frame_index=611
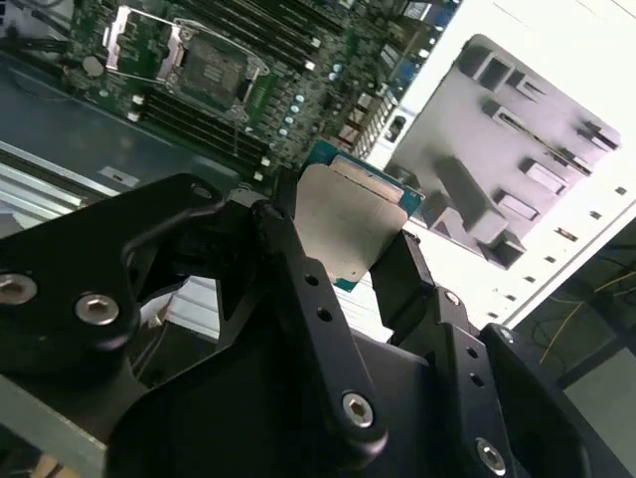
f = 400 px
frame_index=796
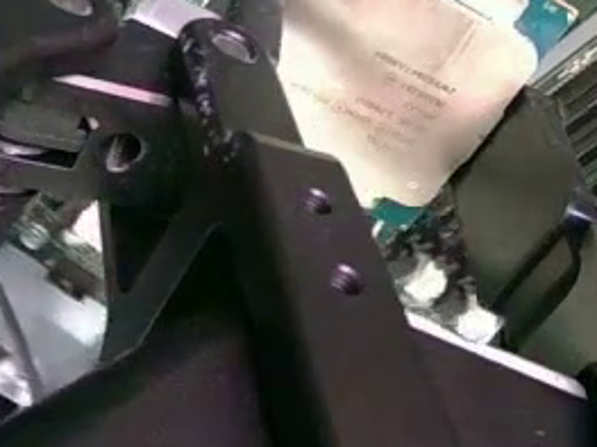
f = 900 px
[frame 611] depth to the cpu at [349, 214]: 5.8 in
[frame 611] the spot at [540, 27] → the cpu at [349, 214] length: 15.2 in
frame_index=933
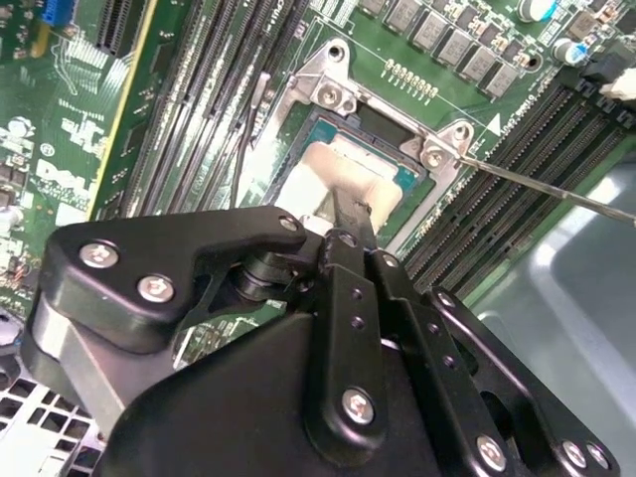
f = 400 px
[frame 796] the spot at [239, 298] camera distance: 3.4 in
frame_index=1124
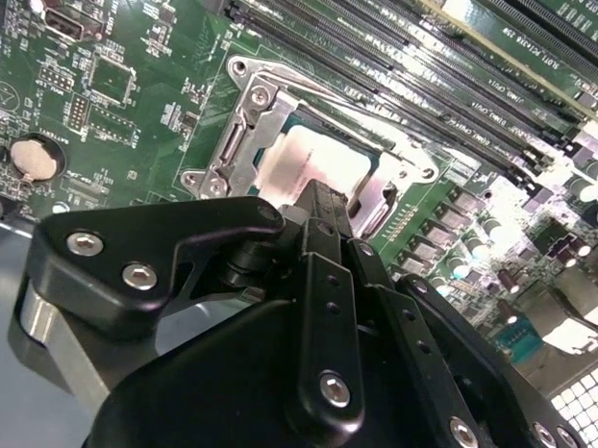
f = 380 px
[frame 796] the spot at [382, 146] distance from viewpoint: 6.2 in
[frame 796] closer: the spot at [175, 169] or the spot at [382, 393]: the spot at [382, 393]
